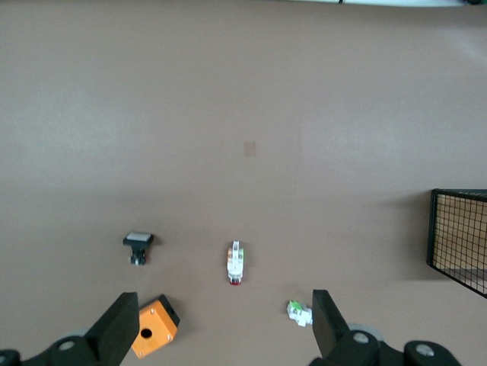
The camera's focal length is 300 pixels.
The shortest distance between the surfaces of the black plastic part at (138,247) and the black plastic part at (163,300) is 74mm.
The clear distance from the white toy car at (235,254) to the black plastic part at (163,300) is 136mm.
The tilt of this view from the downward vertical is 5 deg.
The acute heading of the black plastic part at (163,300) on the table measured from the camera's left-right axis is 56 deg.
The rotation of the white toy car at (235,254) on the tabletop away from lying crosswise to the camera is 90 deg.
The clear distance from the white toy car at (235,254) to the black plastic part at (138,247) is 151mm.
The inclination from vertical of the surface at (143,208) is 90 deg.
